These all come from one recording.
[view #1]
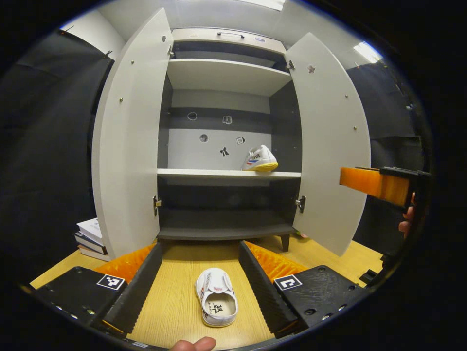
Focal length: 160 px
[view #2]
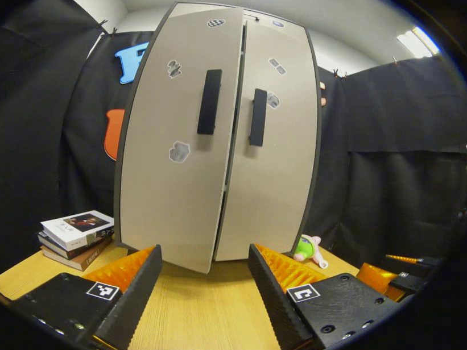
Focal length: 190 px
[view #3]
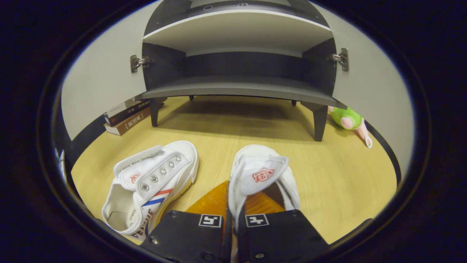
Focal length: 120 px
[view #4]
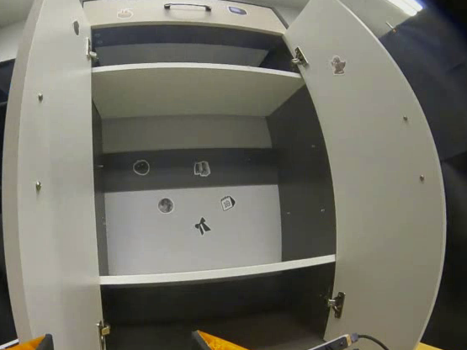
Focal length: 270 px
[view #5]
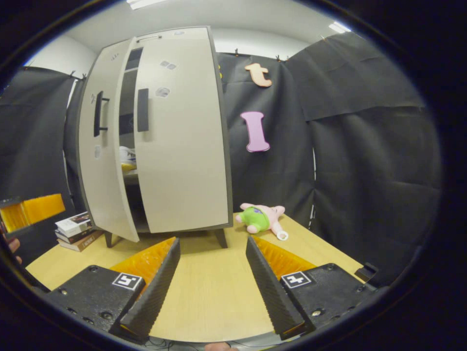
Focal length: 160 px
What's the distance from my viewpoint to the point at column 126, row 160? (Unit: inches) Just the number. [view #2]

13.5

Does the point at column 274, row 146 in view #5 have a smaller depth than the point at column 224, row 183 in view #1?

no

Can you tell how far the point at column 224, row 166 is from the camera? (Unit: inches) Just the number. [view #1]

27.1

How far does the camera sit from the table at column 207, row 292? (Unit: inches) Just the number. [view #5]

11.0

